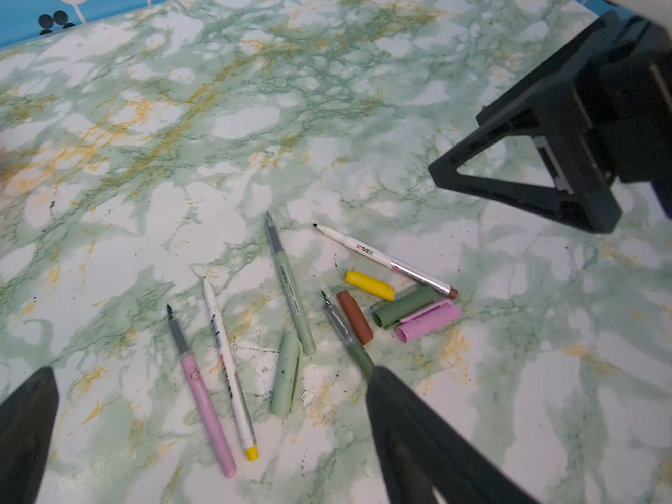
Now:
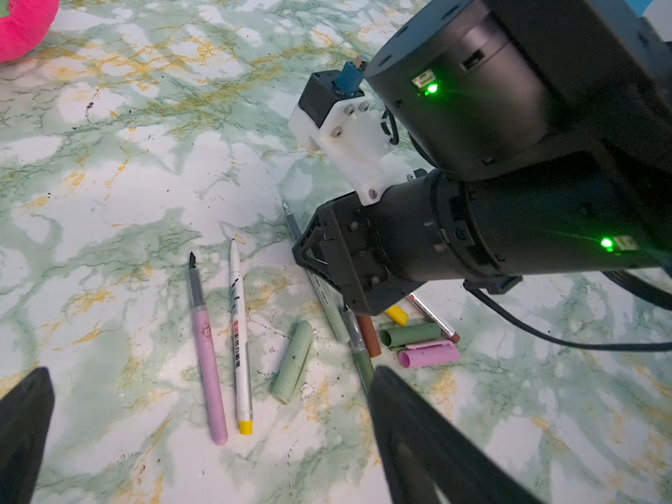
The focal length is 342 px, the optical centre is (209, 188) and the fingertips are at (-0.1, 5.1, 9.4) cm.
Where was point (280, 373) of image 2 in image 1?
[275, 390]
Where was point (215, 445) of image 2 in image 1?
[227, 478]
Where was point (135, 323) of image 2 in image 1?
[132, 388]
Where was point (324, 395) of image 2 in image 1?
[326, 396]
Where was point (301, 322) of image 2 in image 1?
[286, 333]
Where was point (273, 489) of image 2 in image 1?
out of view
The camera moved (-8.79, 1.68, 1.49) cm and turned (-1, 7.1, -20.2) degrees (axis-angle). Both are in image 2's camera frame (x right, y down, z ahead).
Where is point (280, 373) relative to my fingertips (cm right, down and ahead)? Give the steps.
Same point in image 1: (275, 390)
Lens distortion: small
Corrected for the turn = (275, 390) rotated by (1, -7.1, 20.2) degrees = (161, 384)
Disparity in x = 161 - 280 = -119 px
Pixels from centre = 161 - 209 = -48 px
Depth = (focal length * move right - pixels from centre * move ahead) / disparity = (342 * (-8.79) - (-48) * 1.49) / (-119) = (-3006.18 - (-71.52)) / (-119) = -2934.66 / (-119) = 24.7 cm
Right of the camera ≈ 5.2 cm
Down from the camera ≈ 12.6 cm
Offset = (right, down, depth) - fingertips = (5.2, 12.6, 24.7) - (-0.1, 5.1, 9.4) = (5.3, 7.5, 15.3) cm
Between the fingers? no
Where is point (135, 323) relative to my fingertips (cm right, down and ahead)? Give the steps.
Same point in image 1: (132, 388)
Lens distortion: small
Corrected for the turn = (132, 388) rotated by (1, -7.1, 20.2) degrees = (21, 342)
Disparity in x = 21 - 135 = -114 px
Pixels from centre = 21 - 209 = -188 px
Depth = (focal length * move right - pixels from centre * move ahead) / disparity = (342 * (-8.79) - (-188) * 1.49) / (-114) = (-3006.18 - (-280.12)) / (-114) = -2726.06 / (-114) = 23.9 cm
Right of the camera ≈ -5.2 cm
Down from the camera ≈ 8.9 cm
Offset = (right, down, depth) - fingertips = (-5.2, 8.9, 23.9) - (-0.1, 5.1, 9.4) = (-5.1, 3.8, 14.5) cm
Between the fingers? no
